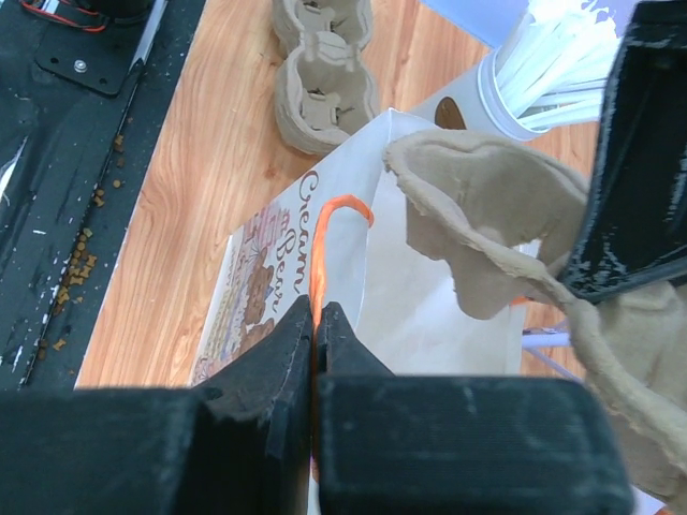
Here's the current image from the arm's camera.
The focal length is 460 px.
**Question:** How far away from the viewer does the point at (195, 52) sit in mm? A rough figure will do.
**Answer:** 473

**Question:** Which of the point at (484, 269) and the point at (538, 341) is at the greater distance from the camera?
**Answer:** point at (538, 341)

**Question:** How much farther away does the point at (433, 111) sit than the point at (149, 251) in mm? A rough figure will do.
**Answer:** 128

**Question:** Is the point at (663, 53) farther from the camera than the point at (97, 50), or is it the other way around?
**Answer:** point at (97, 50)

